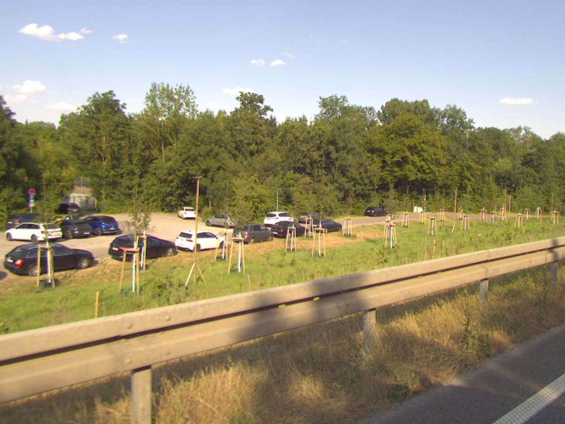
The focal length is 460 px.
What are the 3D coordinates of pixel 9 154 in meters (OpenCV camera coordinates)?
(-25.71, -5.25, 44.11)

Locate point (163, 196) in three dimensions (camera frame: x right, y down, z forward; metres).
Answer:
(-15.86, -2.04, 61.98)

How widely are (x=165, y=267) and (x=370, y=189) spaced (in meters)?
46.6

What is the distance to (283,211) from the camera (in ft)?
167

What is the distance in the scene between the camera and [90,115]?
198 feet

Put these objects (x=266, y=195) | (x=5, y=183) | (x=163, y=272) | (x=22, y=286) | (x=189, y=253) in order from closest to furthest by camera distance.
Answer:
(x=22, y=286), (x=163, y=272), (x=189, y=253), (x=5, y=183), (x=266, y=195)

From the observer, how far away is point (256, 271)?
74.1 feet

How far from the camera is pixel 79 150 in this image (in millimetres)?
62861

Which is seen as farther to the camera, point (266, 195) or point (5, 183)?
point (266, 195)

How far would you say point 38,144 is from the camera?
51965 millimetres

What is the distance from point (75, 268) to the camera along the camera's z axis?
26.4m

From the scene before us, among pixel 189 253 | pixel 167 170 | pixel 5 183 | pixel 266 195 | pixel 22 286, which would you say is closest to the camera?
pixel 22 286

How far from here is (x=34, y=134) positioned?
51546mm

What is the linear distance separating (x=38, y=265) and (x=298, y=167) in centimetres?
4231

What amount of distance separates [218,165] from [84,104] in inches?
797

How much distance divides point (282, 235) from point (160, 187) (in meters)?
26.2

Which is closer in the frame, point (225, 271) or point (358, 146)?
point (225, 271)

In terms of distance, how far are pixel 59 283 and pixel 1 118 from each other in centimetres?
3054

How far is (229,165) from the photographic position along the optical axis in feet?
188

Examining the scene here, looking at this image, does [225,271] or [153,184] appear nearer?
[225,271]

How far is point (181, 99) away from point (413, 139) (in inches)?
1527

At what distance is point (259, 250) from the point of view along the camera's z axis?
35.1 metres

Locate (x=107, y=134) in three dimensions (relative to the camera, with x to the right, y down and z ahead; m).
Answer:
(-22.61, -9.61, 59.79)
